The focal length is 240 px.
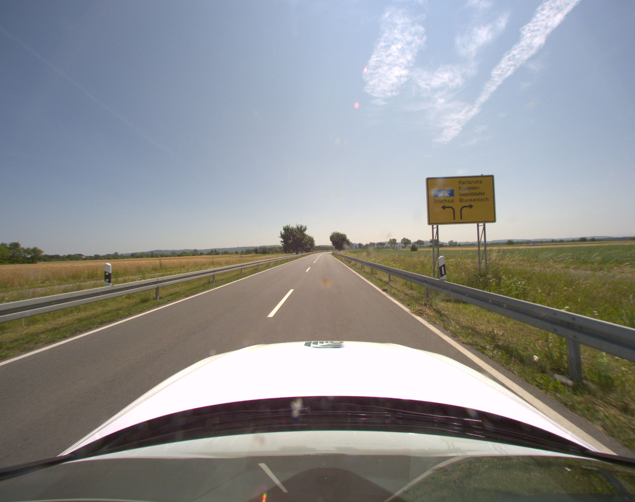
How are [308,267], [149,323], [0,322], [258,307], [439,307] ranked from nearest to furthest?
[0,322] < [149,323] < [439,307] < [258,307] < [308,267]

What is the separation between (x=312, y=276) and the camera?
1417 centimetres

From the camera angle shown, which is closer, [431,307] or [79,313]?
[431,307]

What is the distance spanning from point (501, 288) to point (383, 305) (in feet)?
11.2

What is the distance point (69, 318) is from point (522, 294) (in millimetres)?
11531

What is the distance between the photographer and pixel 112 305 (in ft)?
25.2

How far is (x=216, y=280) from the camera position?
488 inches

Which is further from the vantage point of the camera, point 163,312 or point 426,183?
point 426,183

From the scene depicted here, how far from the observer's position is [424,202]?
29.4 ft

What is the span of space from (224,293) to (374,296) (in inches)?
214

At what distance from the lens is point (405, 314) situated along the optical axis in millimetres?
5503

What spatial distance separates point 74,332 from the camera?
15.9ft

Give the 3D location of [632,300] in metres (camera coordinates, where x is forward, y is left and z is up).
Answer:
(4.16, -5.55, -0.86)

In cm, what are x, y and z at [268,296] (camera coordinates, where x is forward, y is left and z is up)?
(805, 161, -151)

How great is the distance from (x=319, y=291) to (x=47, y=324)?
717 cm

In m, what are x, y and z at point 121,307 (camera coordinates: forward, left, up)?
(6.71, 5.40, -1.53)

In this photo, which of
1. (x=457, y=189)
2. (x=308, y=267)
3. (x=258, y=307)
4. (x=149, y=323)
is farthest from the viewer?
(x=308, y=267)

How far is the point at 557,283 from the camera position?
5.69m

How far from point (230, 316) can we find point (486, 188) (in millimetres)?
9626

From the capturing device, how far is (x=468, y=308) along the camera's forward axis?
615 cm

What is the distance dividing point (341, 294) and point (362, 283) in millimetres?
2740

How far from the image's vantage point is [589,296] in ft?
16.3
